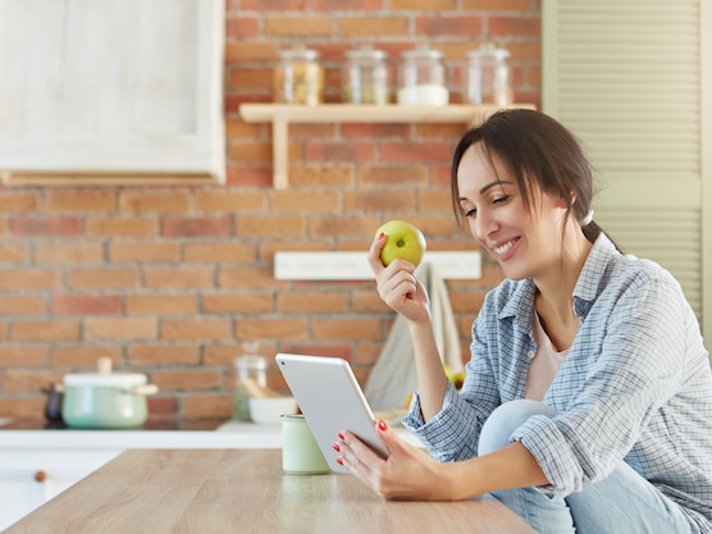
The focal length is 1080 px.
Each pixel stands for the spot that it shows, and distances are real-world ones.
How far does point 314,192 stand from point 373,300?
0.39 metres

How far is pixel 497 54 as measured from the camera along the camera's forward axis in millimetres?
3280

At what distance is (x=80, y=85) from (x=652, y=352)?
2.18 meters

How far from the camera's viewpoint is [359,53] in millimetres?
3305

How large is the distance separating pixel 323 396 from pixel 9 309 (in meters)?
2.19

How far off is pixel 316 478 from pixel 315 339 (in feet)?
5.71

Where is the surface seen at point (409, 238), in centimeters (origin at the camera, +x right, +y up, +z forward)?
(9, 5, 182)

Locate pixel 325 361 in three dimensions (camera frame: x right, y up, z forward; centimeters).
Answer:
(-4, -13, 143)

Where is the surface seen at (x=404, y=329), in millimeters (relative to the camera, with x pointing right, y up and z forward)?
(146, -191, 3282)

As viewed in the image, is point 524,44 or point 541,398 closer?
point 541,398

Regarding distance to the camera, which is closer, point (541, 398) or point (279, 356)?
point (279, 356)

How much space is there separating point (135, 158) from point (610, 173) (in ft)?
4.70

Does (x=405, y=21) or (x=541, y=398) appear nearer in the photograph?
(x=541, y=398)

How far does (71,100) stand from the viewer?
320 cm

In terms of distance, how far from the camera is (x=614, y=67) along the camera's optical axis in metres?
3.33

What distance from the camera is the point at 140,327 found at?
3400mm

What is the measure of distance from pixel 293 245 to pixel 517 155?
1.71 metres

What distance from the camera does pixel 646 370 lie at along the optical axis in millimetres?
1505

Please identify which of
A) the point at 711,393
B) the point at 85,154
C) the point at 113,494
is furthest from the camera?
the point at 85,154

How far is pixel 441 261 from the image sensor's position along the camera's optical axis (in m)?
3.37

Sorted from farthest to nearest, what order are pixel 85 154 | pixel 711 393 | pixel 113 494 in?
pixel 85 154 → pixel 711 393 → pixel 113 494

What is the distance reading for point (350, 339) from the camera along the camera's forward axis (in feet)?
11.1

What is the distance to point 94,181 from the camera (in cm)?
337
